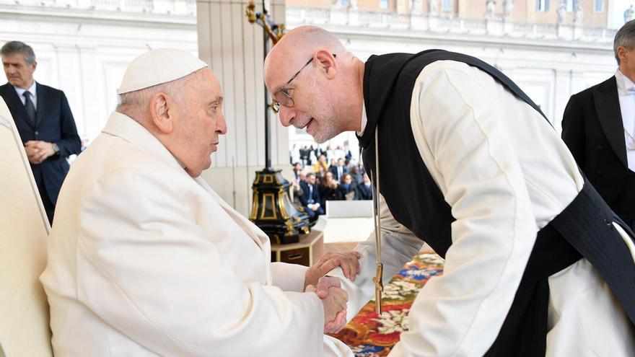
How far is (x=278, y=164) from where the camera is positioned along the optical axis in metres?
6.05

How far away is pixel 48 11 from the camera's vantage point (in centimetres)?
675

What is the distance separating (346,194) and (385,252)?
7.51 meters

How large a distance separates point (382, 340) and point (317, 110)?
7.59 feet

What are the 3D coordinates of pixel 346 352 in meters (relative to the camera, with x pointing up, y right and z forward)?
(-0.62, 0.10, 1.68)

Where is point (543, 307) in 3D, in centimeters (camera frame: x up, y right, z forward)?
(-33, 58, 121)

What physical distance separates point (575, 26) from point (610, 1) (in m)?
0.86

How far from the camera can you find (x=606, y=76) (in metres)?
11.7

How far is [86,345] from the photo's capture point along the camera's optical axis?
1136 mm

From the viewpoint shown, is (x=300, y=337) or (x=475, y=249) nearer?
(x=475, y=249)

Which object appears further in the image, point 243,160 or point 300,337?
point 243,160

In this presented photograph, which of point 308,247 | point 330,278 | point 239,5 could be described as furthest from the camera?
point 239,5

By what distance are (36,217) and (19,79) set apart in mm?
2976

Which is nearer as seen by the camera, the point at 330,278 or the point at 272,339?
the point at 272,339

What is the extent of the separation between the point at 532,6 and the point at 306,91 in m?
11.9

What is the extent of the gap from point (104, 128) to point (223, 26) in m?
4.68

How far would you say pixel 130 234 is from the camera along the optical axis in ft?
3.57

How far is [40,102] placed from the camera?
378cm

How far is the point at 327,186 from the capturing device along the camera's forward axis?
29.9 ft

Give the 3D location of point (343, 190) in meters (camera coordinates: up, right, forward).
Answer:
(-0.23, 0.50, 9.23)

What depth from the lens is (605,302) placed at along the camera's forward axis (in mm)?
1197

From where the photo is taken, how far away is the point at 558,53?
11.8 metres

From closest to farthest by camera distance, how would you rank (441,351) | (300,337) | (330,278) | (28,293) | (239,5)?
(441,351), (28,293), (300,337), (330,278), (239,5)
